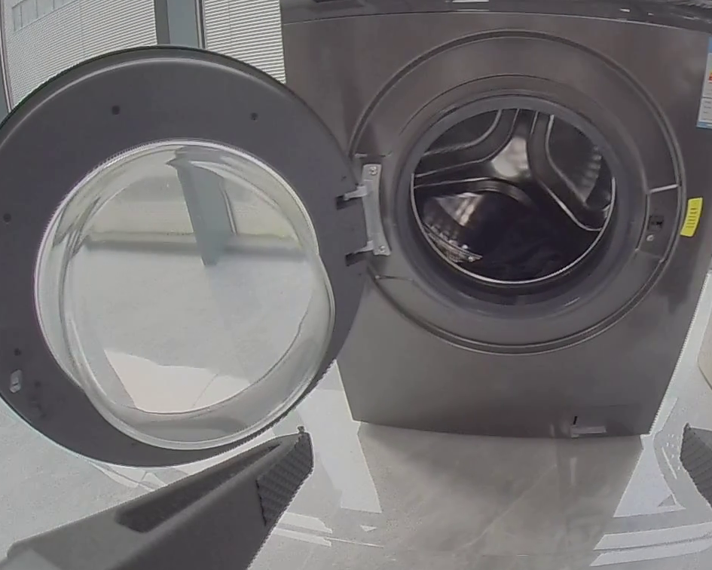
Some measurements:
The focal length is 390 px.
Input: i need the depth for the spot at (481, 19)
Roughly is fine.
Output: Approximately 349mm
Input: Would the spot at (377, 19) be farther from the viewpoint than the spot at (293, 539)? (yes/no)
Output: No
Input: please estimate depth for the spot at (647, 324)
Roughly is fine.
Output: Approximately 466mm
Input: How far back from the lens is the spot at (514, 513)? Roughly is fine.
Output: Approximately 571mm
Input: Estimate the distance between the camera and the spot at (552, 424). Roughly is fine.
Output: Approximately 633mm
Input: Is the spot at (693, 114) more distant from the camera than 700mm? (yes/no)
Output: No
